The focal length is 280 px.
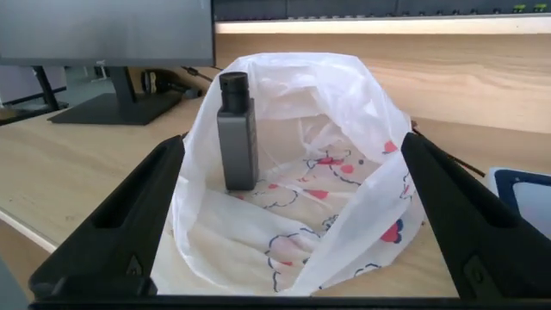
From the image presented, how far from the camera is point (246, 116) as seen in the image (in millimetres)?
308

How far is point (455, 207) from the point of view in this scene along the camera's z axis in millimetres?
87

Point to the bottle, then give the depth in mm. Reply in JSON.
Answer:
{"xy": [236, 133], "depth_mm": 314}

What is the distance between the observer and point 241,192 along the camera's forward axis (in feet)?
1.151

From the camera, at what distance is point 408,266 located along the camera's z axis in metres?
0.247

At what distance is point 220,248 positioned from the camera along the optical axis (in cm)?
25.6

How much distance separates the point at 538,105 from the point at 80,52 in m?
0.876

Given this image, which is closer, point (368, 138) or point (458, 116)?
point (368, 138)

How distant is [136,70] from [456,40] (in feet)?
2.333

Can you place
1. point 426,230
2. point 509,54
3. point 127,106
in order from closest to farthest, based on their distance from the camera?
point 426,230 < point 509,54 < point 127,106

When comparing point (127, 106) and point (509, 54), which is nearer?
point (509, 54)

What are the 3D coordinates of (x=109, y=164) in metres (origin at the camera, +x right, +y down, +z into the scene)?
(-0.254, 0.015, 0.437)

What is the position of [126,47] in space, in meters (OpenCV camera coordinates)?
(-0.307, -0.222, 0.589)

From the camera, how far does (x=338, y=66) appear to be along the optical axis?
1.218ft

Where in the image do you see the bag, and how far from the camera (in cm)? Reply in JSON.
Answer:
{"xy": [370, 112], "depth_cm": 36.7}

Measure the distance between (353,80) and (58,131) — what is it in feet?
1.887

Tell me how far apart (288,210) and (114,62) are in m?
0.524

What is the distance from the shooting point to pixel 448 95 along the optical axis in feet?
1.663

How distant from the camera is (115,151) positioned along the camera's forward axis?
473 mm
